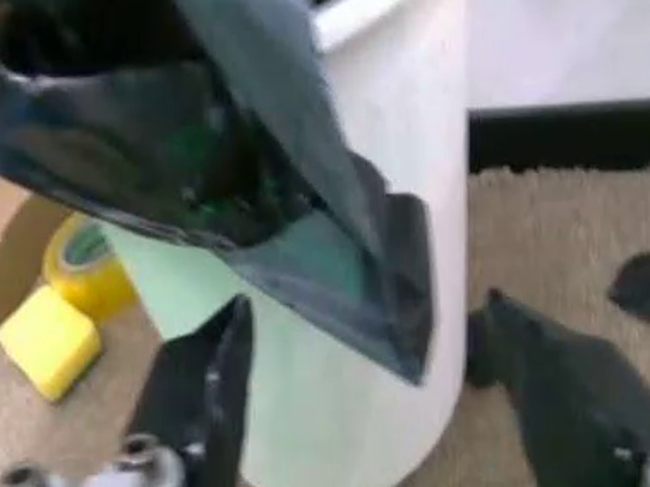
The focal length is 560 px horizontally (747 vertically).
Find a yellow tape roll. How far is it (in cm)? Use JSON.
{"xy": [83, 268], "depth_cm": 58.8}
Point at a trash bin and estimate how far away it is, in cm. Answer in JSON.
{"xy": [342, 427], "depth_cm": 33.6}
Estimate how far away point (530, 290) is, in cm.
46.3
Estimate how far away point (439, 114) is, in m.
0.26
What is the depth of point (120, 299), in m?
0.59
